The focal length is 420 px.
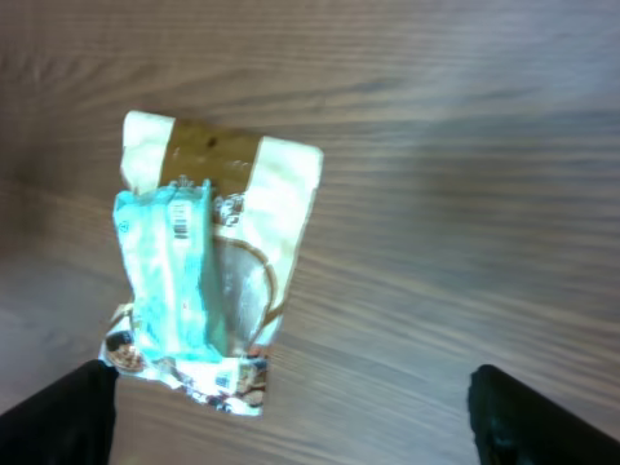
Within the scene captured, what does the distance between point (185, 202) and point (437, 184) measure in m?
0.16

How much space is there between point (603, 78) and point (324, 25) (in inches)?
6.08

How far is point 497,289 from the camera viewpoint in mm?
256

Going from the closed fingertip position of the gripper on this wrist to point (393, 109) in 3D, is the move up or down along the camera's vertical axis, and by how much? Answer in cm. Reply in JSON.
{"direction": "up", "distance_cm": 10.9}

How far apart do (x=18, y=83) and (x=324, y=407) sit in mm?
399

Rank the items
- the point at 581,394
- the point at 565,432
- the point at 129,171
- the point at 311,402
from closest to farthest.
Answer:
the point at 565,432, the point at 581,394, the point at 129,171, the point at 311,402

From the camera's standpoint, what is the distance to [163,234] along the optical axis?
283 millimetres

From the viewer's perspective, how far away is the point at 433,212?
0.26 m

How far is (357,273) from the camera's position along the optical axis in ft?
0.95

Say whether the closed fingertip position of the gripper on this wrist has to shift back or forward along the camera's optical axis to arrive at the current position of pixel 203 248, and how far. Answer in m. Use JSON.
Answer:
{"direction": "forward", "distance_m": 0.185}

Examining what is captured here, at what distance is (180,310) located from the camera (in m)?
0.29

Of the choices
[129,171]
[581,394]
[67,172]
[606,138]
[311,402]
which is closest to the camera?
[606,138]

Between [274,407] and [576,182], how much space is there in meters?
0.28

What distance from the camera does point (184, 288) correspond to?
0.28m

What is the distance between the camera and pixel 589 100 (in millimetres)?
215

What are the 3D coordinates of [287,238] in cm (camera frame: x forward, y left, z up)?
(30.4, 1.7, -0.4)

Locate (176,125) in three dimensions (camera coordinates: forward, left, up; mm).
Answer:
(310, 100, 80)

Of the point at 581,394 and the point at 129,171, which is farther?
the point at 129,171

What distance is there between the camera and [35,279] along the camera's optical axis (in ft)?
1.46

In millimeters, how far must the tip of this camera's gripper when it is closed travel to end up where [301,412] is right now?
270

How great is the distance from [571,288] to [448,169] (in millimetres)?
96

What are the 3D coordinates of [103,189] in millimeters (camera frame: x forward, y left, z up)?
(369, 184, 39)

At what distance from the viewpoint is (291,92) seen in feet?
0.91

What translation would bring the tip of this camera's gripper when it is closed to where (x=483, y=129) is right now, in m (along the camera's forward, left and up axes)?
(0.142, -0.100, 0.092)

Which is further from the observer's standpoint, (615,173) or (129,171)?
(129,171)

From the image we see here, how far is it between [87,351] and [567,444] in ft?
1.56
